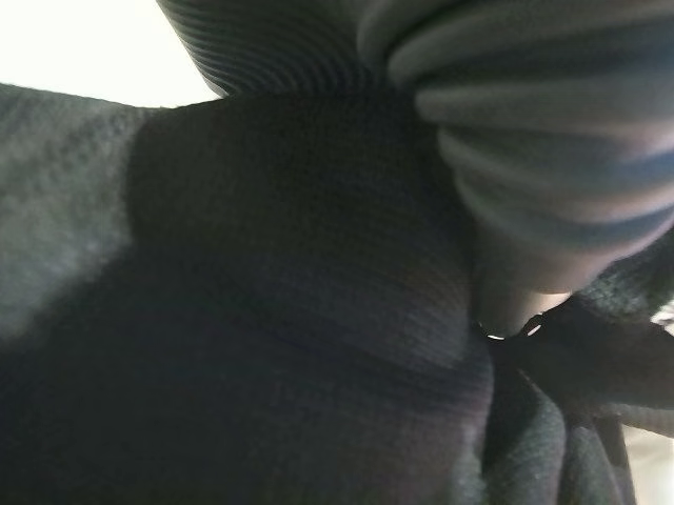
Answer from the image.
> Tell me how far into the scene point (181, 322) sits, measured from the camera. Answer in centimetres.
5.7
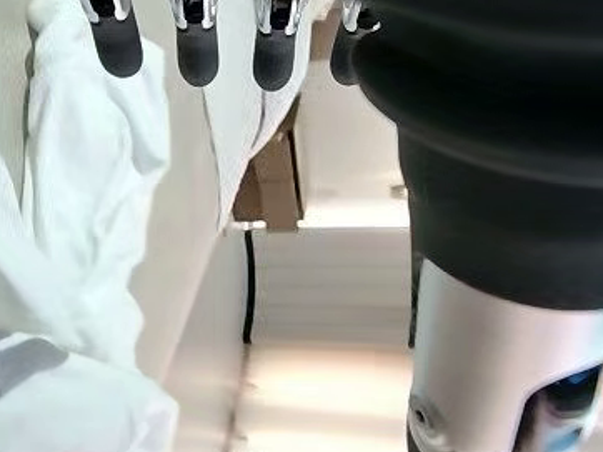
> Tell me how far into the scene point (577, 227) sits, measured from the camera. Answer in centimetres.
7.3
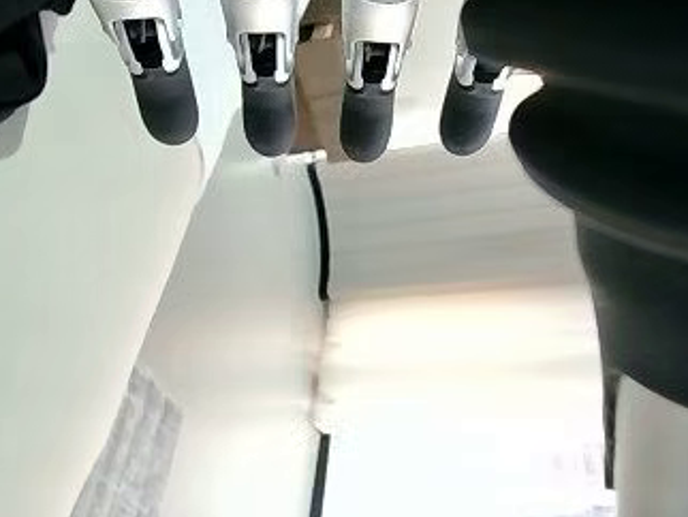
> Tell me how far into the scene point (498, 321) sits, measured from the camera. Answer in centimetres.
221.4
